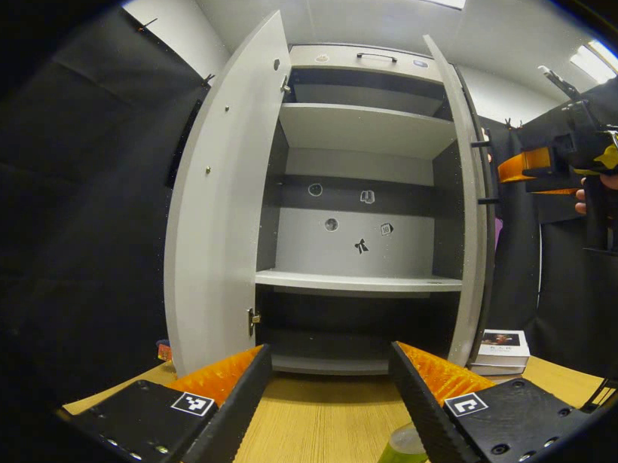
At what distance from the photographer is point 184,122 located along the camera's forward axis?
93.8 cm

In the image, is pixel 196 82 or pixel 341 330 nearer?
pixel 341 330

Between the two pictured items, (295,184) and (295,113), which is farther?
(295,184)

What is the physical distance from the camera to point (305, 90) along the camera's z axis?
633 millimetres

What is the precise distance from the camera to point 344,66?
507mm

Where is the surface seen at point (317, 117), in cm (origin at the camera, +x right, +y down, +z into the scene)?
(1.6, -33.4, 55.9)

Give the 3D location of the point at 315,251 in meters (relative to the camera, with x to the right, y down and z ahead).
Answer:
(0.019, 0.067, 0.722)

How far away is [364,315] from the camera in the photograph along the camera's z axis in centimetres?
64.9

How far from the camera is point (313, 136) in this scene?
0.666m

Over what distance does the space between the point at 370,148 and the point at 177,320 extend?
71.6 centimetres

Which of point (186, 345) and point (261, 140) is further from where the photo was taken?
point (261, 140)

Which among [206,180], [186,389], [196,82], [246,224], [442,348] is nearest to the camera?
[186,389]

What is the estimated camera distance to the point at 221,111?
237 mm

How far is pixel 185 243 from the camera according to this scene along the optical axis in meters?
0.204

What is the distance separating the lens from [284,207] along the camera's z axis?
736mm

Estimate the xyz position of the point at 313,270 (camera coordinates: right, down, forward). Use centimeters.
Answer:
(1.4, 13.4, 71.9)

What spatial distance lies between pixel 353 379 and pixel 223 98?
73.6cm

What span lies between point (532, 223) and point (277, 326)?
4.332 ft

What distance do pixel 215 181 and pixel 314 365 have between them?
416mm

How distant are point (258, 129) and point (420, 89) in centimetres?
50.5

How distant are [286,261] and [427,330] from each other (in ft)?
1.604

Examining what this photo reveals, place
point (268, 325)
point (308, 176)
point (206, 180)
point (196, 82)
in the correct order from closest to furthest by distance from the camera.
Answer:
point (206, 180), point (268, 325), point (308, 176), point (196, 82)

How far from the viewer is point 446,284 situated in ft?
1.378
